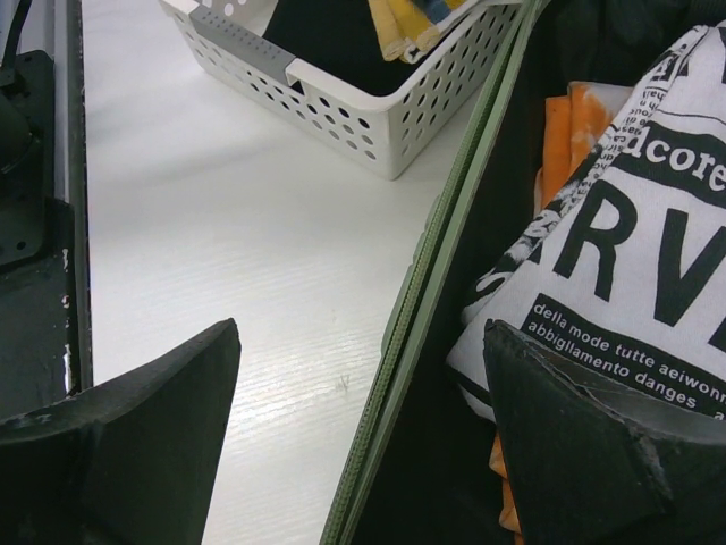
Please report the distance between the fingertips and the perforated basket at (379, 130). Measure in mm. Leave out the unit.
152

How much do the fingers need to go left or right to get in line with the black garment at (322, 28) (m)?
0.028 to the left

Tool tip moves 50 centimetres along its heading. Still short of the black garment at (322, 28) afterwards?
No

